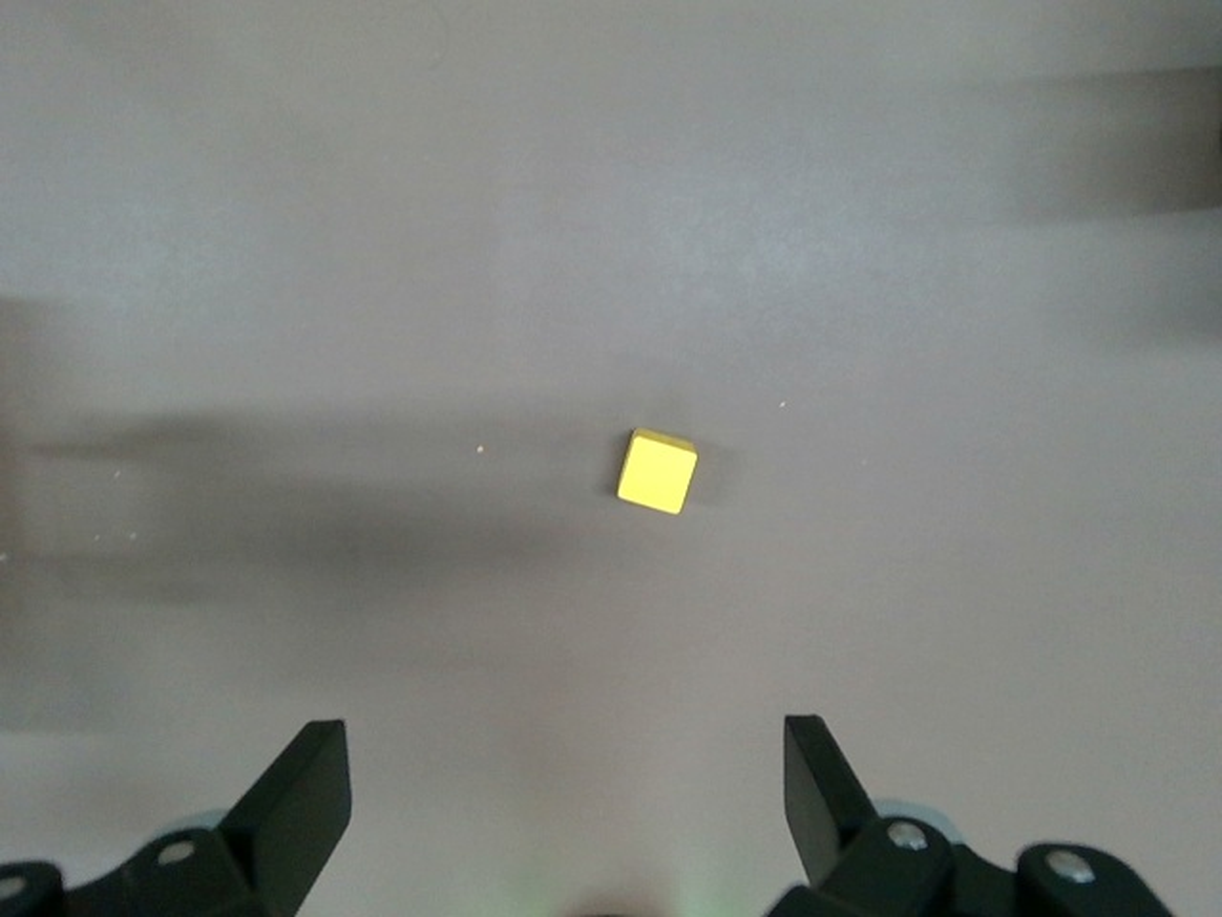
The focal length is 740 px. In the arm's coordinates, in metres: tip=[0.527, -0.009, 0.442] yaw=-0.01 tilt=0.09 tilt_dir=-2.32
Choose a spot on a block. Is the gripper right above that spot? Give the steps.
Block: pixel (657, 470)
Spot straight below the gripper: (629, 436)
Offset right in the picture ≈ 0.022 m
Offset up in the picture ≈ -0.019 m
Picture right, in the arm's axes = (cos(yaw), sin(yaw)) = (cos(-0.01), sin(-0.01)) = (1.000, -0.010)
Picture up, in the arm's axes = (-sin(yaw), cos(yaw)) = (0.010, 1.000)
Move = offset right × picture right + offset up × picture up = 0.022 × (1.000, -0.010) + (-0.019) × (0.010, 1.000) = (0.022, -0.019) m
Target = tip + move = (0.527, -0.009) + (0.022, -0.019) = (0.549, -0.028) m
Distance to move = √(0.022² + (-0.019)²) = 0.029 m
Lined up (within 0.02 m)? 0.029 ≥ 0.02, so no
